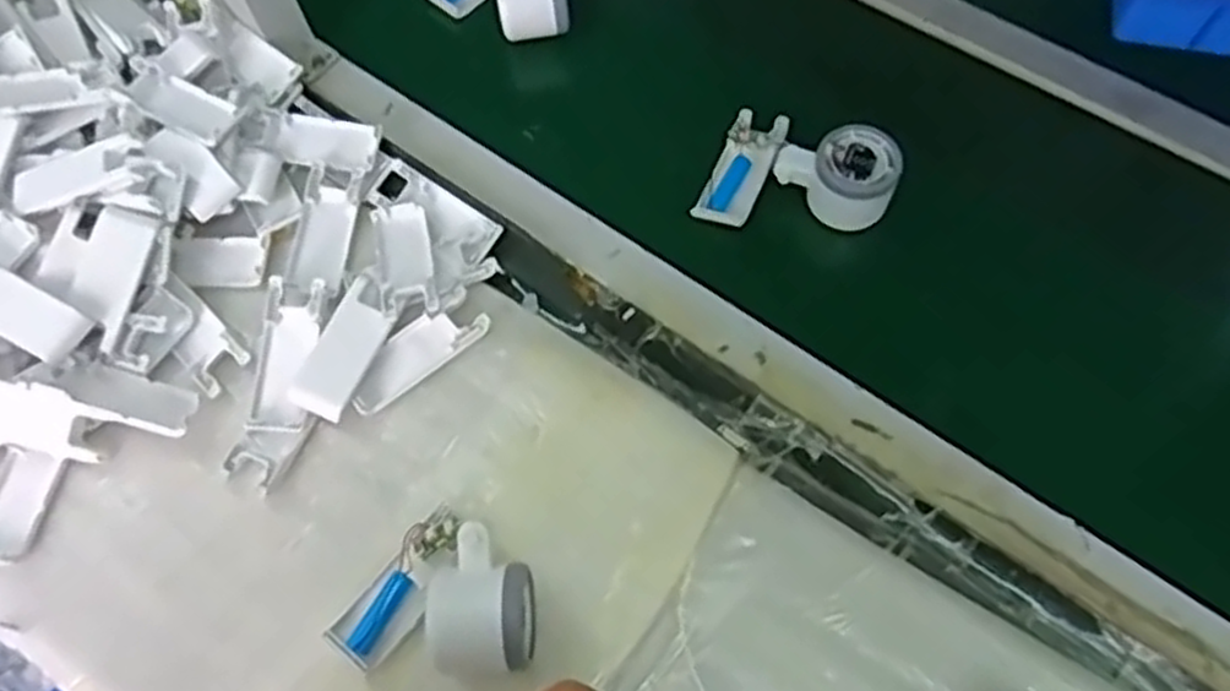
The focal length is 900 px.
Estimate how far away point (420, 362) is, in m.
0.610
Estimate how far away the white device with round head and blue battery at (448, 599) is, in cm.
51.1
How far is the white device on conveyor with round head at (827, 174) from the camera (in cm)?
64.8
